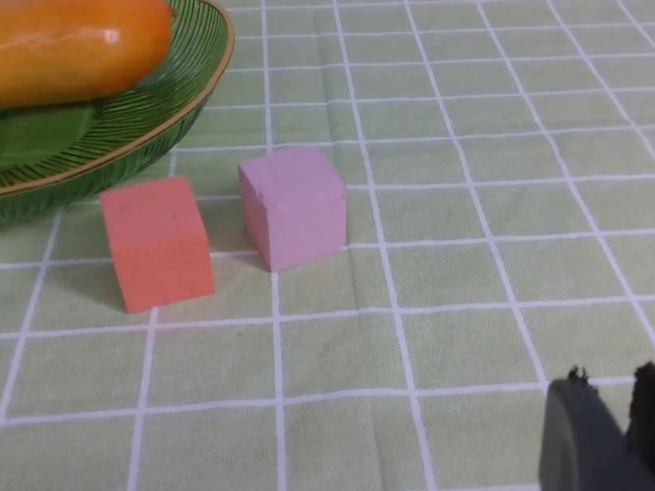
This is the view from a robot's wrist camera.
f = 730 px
- The surface at 349,430 — depth?
A: 25 cm
B: 36 cm
C: 53 cm
- A: 25 cm
- Of the two, the surface at 4,363 and the surface at 256,36, which one is farther back?
A: the surface at 256,36
B: the surface at 4,363
- A: the surface at 256,36
- Going by depth from the camera, is the surface at 243,139 the nearer one relative to the surface at 270,467?
A: No
B: Yes
- A: No
- What is the depth value of the surface at 434,188?
A: 35 cm
B: 19 cm
- A: 35 cm
